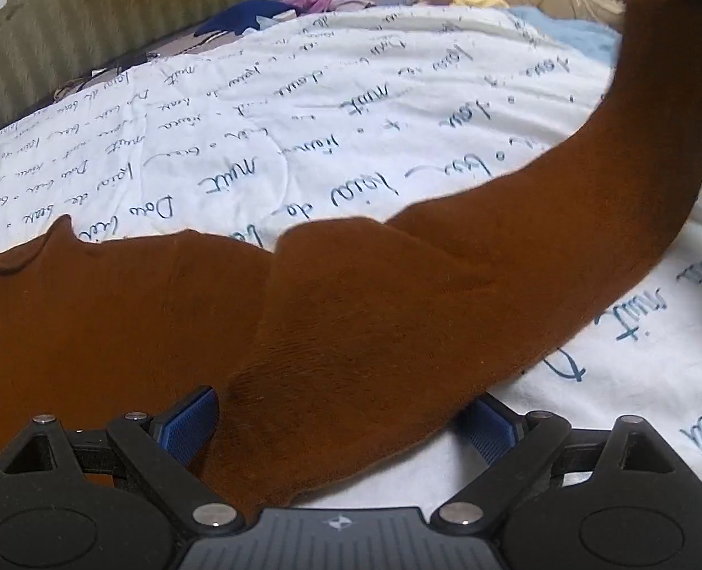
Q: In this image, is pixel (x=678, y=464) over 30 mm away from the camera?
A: Yes
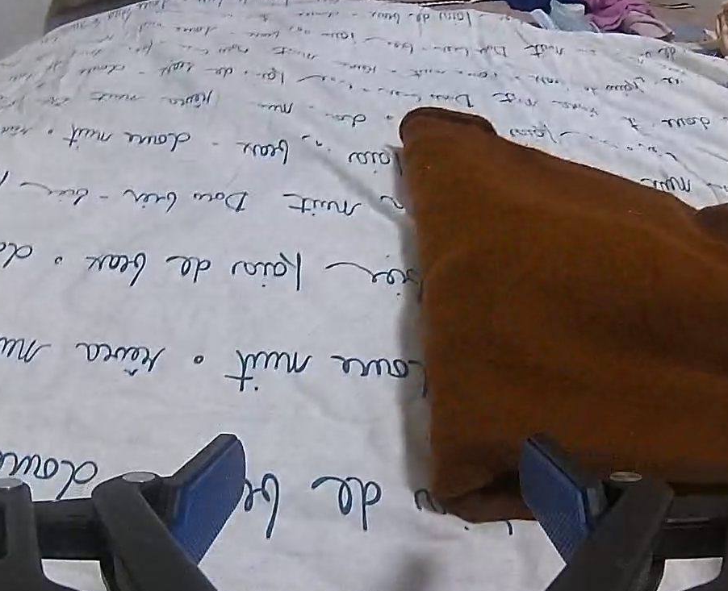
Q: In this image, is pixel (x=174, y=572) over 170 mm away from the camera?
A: No
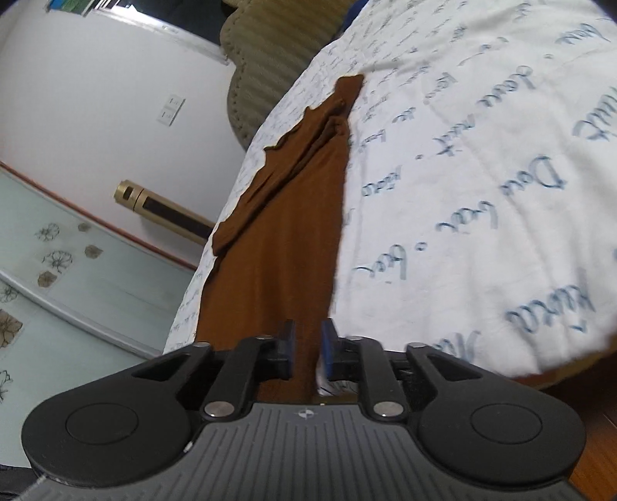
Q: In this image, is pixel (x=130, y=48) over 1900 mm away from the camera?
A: No
